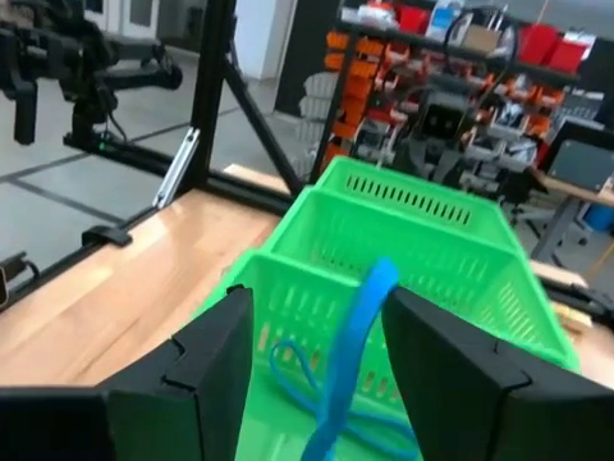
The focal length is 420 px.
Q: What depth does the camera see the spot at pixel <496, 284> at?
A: 0.298 m
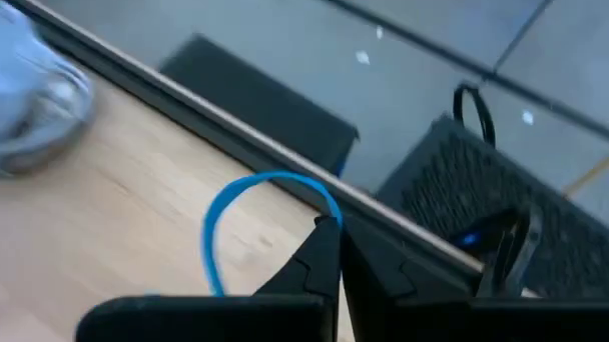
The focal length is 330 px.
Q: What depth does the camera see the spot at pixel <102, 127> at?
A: 0.254 m
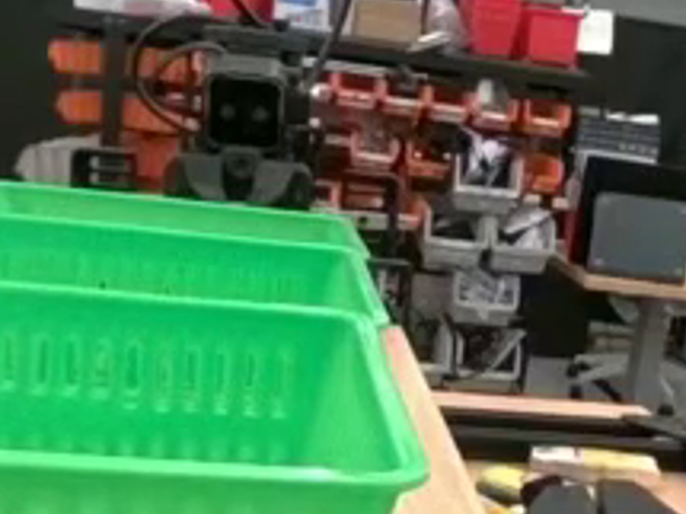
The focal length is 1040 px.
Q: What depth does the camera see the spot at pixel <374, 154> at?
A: 2.302 m
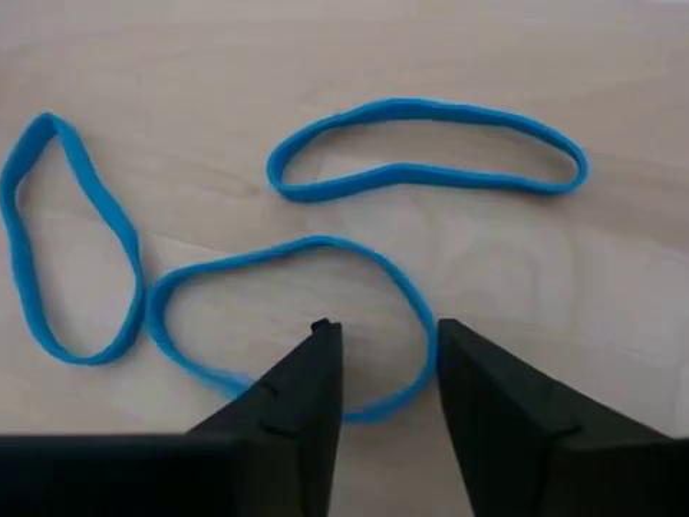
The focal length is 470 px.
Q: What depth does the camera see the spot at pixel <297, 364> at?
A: 0.080 m
